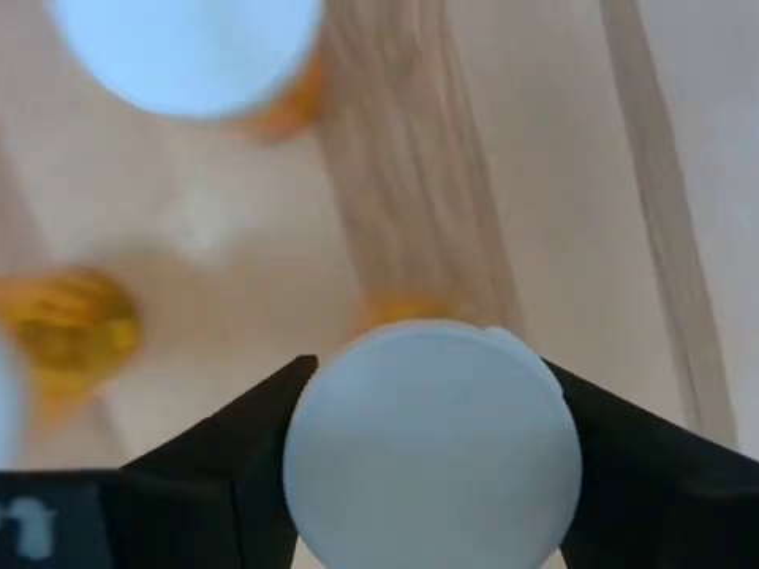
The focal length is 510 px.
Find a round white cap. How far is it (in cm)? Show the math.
Location: (198, 57)
Edges: (79, 59), (309, 59)
Span in pixels = 309 − 79 = 230 px
Actual span ≈ 3.8 cm
Depth = focal length × actual span / span in pixels = 510 × 3.8 / 230 = 8.4 cm
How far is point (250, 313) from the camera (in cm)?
15.8
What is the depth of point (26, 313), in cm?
13.6
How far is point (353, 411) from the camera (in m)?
0.076
